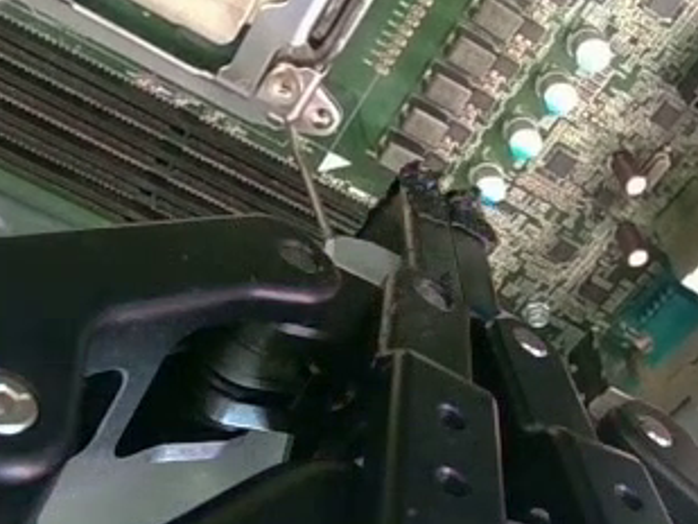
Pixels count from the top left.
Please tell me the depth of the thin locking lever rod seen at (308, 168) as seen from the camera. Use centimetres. Maybe 22.7 centimetres.
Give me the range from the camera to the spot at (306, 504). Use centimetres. About 8.0 centimetres from the camera.
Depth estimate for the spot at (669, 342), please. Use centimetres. It's about 24.5 centimetres away.
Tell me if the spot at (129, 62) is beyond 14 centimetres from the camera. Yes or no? yes
